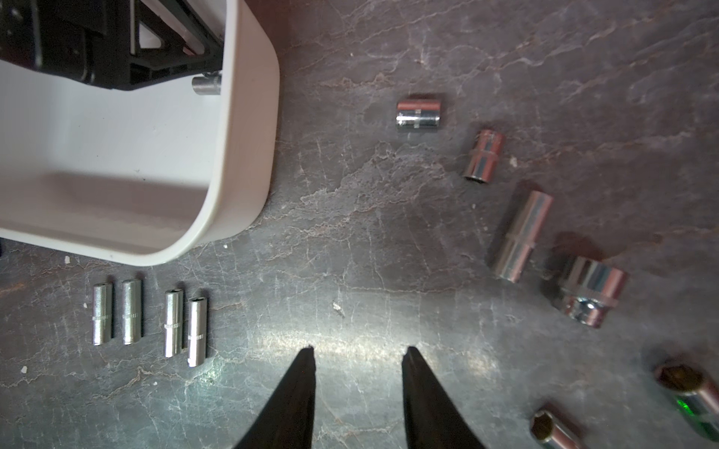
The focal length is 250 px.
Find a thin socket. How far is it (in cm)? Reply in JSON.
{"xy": [520, 239], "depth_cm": 13.7}
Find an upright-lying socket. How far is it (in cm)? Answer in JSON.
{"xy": [101, 289], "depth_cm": 20.9}
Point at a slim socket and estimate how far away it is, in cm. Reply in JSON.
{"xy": [173, 295], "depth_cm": 19.3}
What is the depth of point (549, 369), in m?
0.145
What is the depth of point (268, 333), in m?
0.185
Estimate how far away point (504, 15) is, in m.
0.150
